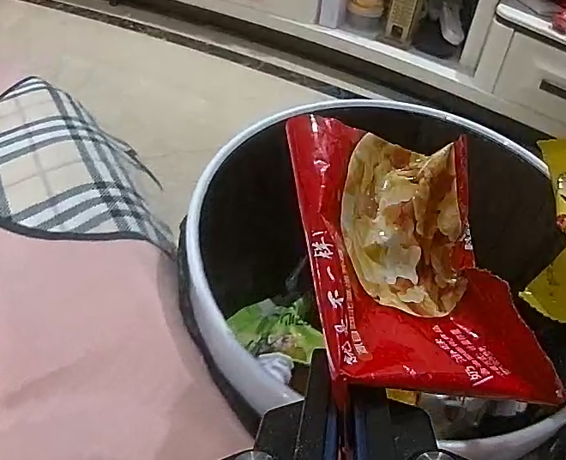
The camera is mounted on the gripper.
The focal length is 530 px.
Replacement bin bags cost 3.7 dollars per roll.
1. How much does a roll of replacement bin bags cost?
3.7 dollars
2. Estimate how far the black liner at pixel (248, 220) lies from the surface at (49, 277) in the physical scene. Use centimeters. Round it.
10 centimetres.
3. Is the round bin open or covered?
The bin is open.
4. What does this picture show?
A gripper holds a red snack packet over a round bin with a pale rim and other wrappers inside, beside some pink and checked fabric.
